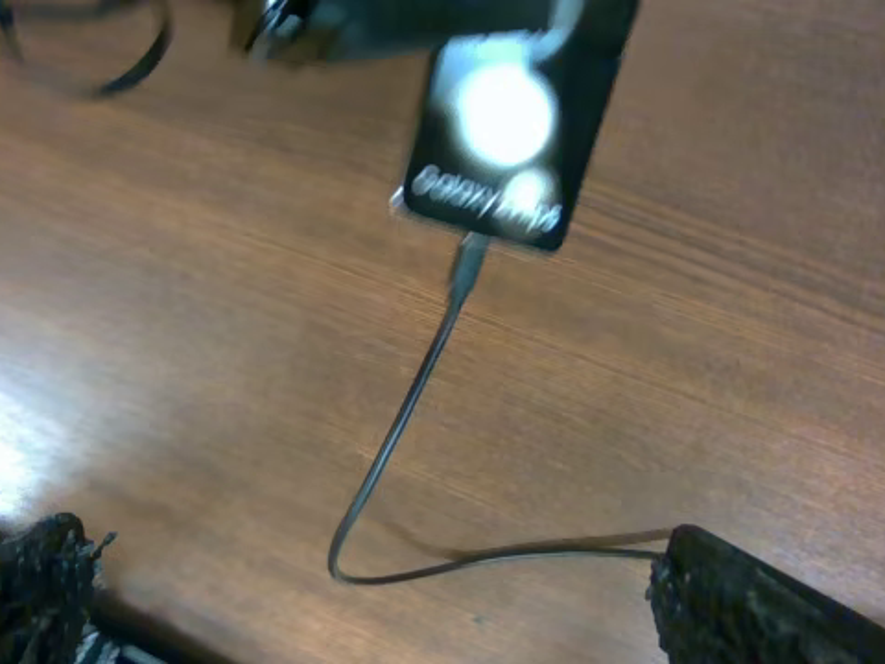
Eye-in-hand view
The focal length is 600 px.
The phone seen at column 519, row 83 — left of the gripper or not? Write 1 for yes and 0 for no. 0
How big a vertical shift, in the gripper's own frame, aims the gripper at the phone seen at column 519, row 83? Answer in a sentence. Relative to where the jaws point in the wrist view, the phone seen at column 519, row 83 is 2.5 inches up.
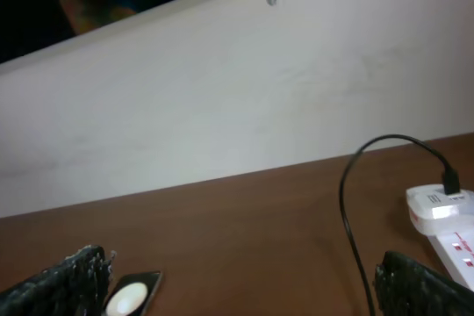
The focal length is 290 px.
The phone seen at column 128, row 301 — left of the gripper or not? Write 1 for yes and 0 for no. 1
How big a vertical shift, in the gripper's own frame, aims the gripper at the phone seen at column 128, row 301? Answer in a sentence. Relative to where the jaws point in the wrist view, the phone seen at column 128, row 301 is 10.4 inches down.
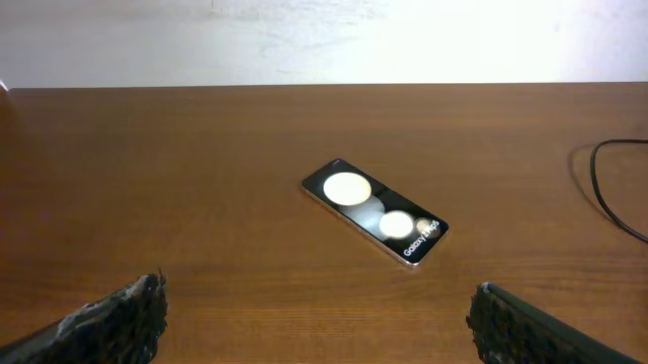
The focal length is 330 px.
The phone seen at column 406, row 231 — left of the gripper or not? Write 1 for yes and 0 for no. 0
